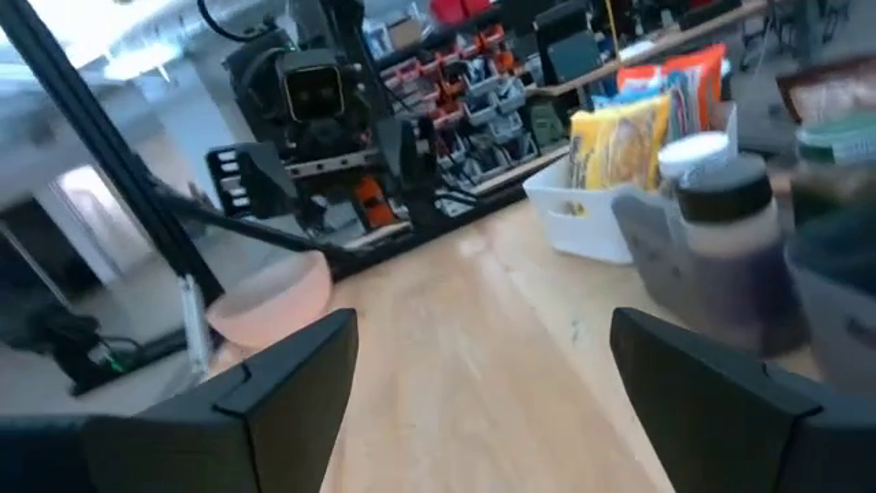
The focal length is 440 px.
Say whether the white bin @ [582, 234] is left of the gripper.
No.
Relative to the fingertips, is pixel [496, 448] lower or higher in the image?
Lower.
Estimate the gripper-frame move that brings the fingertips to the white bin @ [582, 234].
12.9 centimetres to the right; 8.5 centimetres down; 32.1 centimetres forward.
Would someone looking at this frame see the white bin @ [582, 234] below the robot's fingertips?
No.
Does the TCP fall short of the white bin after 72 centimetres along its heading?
No.
